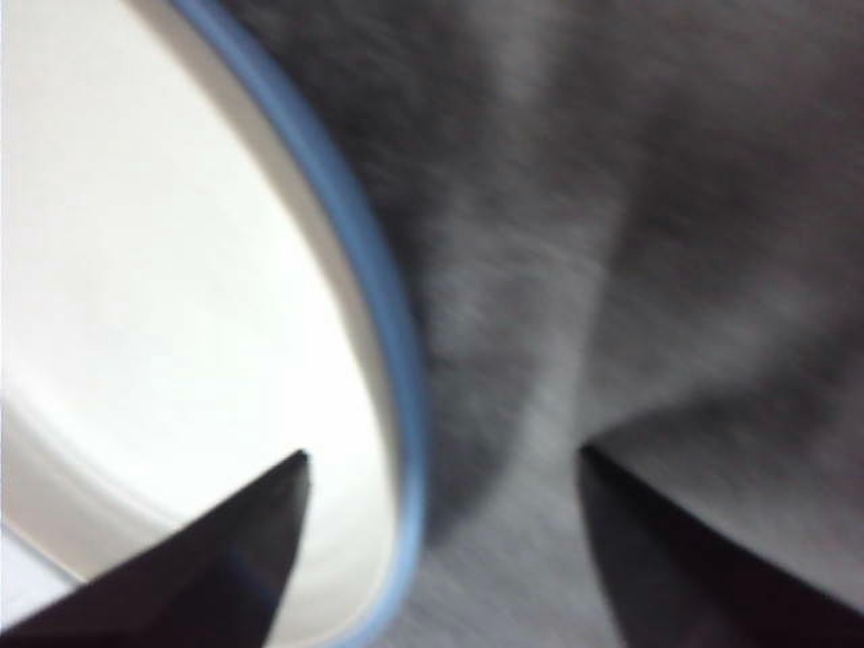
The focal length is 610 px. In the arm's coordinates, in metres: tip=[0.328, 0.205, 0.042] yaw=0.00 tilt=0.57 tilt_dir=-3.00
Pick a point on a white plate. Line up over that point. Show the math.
White plate: at (162, 269)
Going straight down, the gripper lands at: (485, 429)
Gap right in the picture: about -0.076 m
Gap up in the picture: about 0.028 m
Picture right, in the arm's axes = (cos(yaw), sin(yaw)) = (cos(0.00), sin(0.00)) = (1.000, 0.000)
Picture up, in the arm's axes = (-sin(yaw), cos(yaw)) = (0.000, 1.000)
Move = gap right * picture right + gap up * picture up = -0.076 * (1.000, 0.000) + 0.028 * (0.000, 1.000) = (-0.076, 0.028) m
Target = tip + move = (0.328, 0.205) + (-0.076, 0.028) = (0.252, 0.233) m
Distance to move = sqrt((-0.076)^2 + 0.028^2) = 0.081 m
Lined up before moving (within 0.02 m)? 0.081 >= 0.02, so no
